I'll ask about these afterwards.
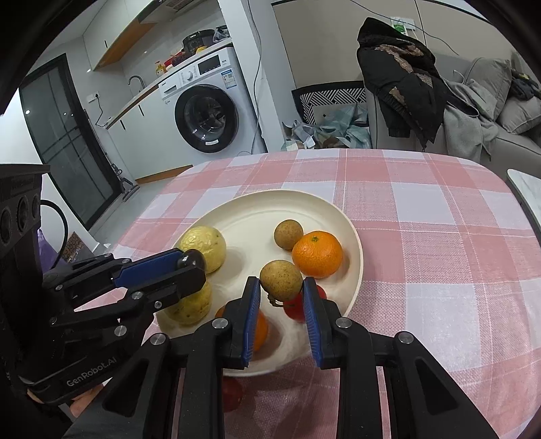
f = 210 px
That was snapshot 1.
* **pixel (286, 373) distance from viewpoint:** 12.4 cm
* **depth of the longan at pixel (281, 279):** 11.3 cm
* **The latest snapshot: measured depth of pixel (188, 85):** 91.3 cm
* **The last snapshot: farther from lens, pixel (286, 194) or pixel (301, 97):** pixel (301, 97)
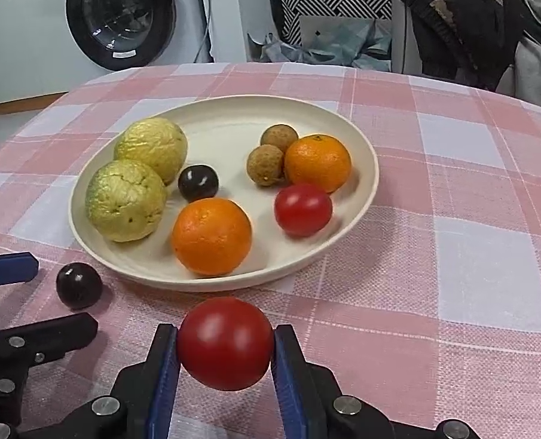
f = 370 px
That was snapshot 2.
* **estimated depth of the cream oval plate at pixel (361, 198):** 19.9 cm
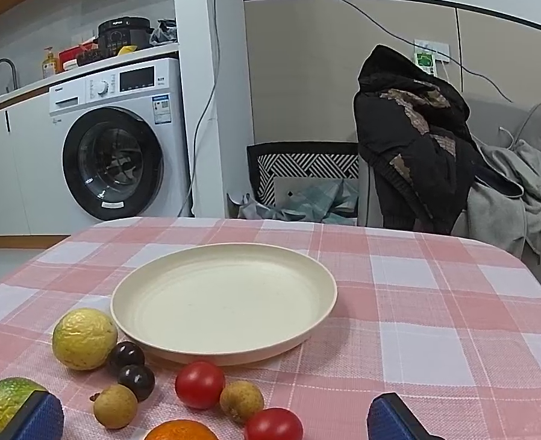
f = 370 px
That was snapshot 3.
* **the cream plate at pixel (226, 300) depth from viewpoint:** 33.1 cm
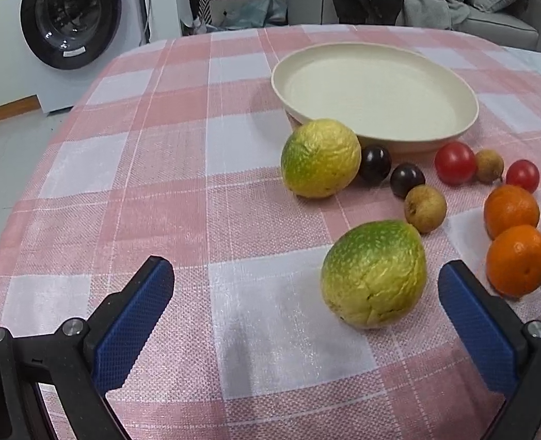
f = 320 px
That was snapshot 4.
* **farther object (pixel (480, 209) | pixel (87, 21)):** pixel (87, 21)
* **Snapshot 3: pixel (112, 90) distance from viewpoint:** 127.2 cm
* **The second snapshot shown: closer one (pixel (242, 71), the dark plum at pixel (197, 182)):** the dark plum at pixel (197, 182)
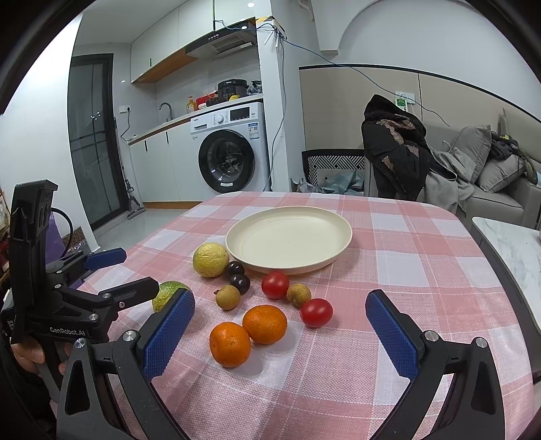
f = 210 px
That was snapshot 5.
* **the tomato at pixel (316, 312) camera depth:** 17.9 cm
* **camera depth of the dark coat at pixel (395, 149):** 77.5 cm
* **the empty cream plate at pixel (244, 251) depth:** 32.2 cm
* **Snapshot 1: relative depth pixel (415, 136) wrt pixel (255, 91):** -32.3 cm
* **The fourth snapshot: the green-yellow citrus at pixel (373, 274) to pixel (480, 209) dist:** 12.5 cm
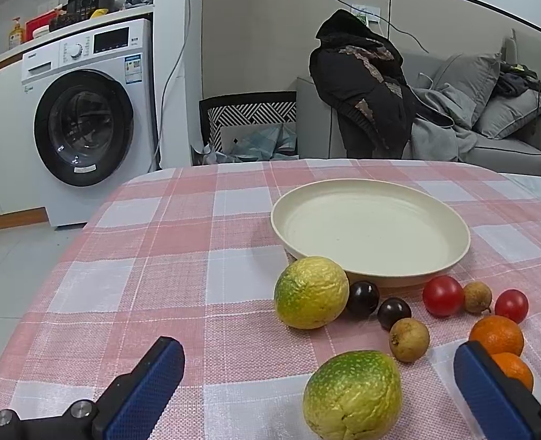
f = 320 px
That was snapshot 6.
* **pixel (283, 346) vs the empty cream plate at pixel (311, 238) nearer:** pixel (283, 346)
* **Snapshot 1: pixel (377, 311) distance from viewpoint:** 13.9 cm
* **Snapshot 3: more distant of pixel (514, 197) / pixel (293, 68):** pixel (293, 68)
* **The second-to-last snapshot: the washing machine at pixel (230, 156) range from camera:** 154.0 cm
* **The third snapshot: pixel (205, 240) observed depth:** 49.2 cm
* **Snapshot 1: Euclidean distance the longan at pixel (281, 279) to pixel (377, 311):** 8.5 cm
